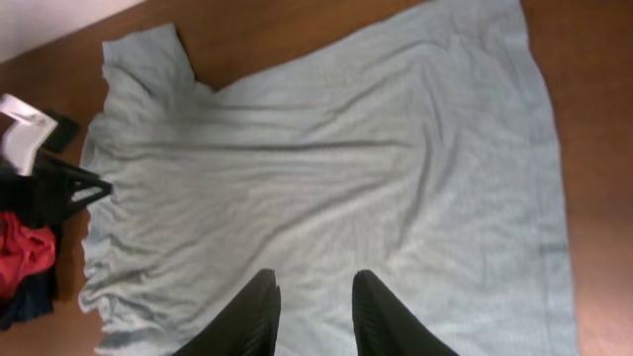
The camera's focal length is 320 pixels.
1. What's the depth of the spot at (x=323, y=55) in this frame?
41.7 centimeters
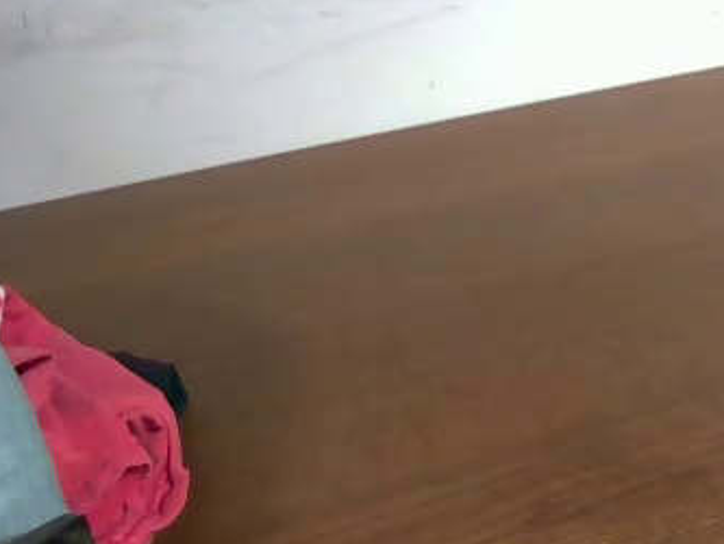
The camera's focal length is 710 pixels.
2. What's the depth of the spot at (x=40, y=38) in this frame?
55.9 centimeters
